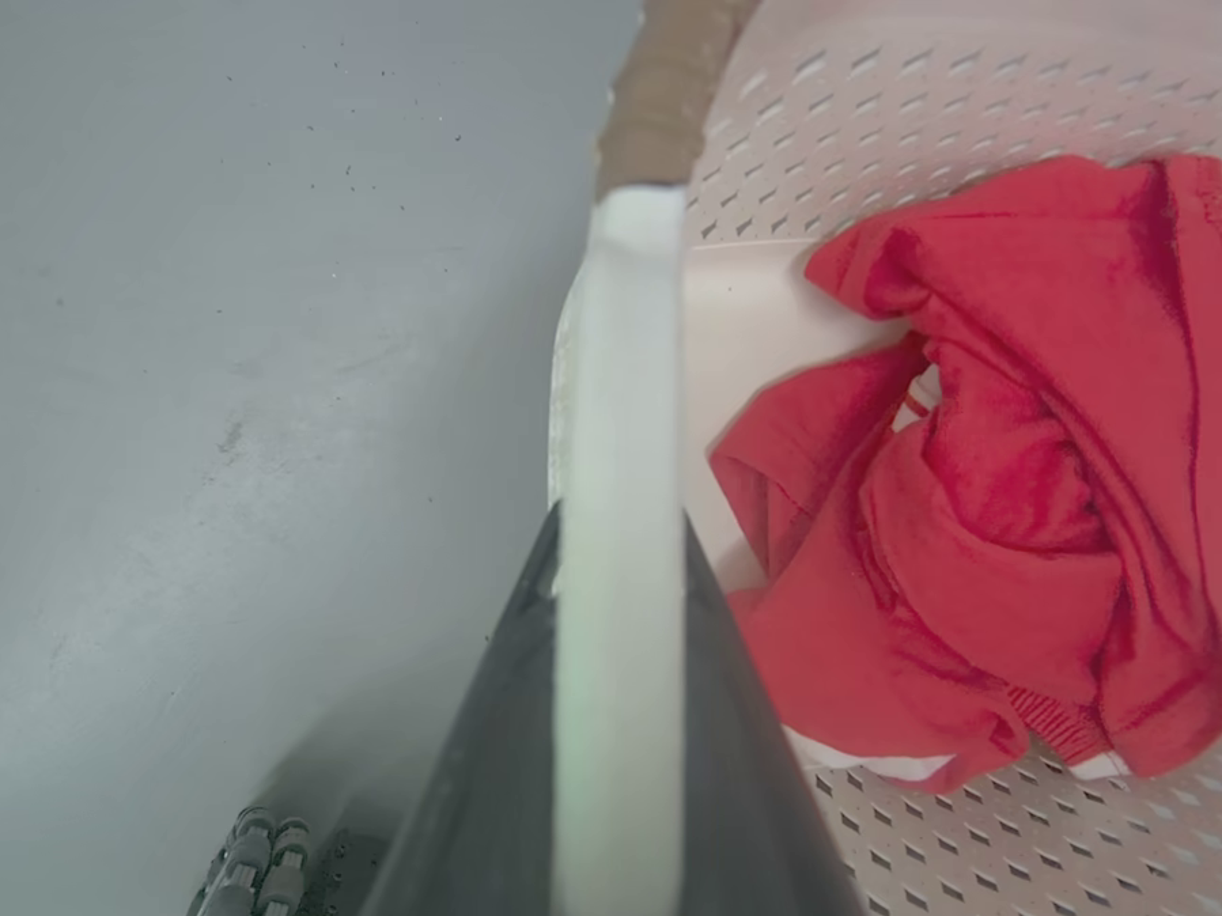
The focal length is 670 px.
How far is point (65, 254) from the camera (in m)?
0.24
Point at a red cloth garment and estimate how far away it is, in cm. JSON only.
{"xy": [1009, 548], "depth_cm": 20.7}
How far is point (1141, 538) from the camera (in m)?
0.21
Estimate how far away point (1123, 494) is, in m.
0.21
